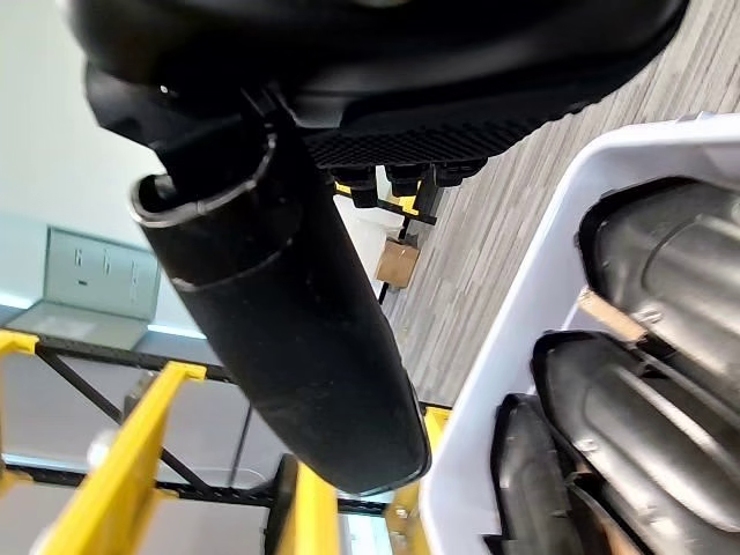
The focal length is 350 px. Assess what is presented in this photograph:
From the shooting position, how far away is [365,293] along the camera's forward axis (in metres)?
0.06

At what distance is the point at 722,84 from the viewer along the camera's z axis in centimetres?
70.2

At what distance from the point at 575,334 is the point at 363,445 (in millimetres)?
382

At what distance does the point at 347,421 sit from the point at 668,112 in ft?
3.64

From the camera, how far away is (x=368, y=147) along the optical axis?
7.1 cm

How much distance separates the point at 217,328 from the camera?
55 mm

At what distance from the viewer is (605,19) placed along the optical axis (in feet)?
0.14

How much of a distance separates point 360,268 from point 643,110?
115.3cm

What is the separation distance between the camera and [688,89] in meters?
0.77

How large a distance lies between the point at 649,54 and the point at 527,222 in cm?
128.7

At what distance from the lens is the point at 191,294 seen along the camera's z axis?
0.05 metres

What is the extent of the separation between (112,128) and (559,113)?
0.225 feet

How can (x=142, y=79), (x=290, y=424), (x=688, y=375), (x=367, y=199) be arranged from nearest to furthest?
(x=142, y=79) < (x=290, y=424) < (x=367, y=199) < (x=688, y=375)

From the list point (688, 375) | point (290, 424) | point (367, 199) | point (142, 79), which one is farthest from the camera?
point (688, 375)

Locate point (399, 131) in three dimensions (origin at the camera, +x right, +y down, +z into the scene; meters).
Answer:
(0.006, -0.027, 0.062)

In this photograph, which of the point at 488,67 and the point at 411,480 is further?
the point at 411,480

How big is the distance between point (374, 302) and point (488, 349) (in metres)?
0.42

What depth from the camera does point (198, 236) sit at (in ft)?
0.15

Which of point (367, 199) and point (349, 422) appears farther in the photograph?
point (367, 199)

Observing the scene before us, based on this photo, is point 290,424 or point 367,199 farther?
point 367,199

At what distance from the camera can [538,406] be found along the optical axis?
1.337 ft

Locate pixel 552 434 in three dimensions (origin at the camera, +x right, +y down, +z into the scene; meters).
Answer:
(0.198, 0.159, 0.375)

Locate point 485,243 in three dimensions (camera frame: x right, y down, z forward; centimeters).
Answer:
(48.6, -18.0, 145.0)
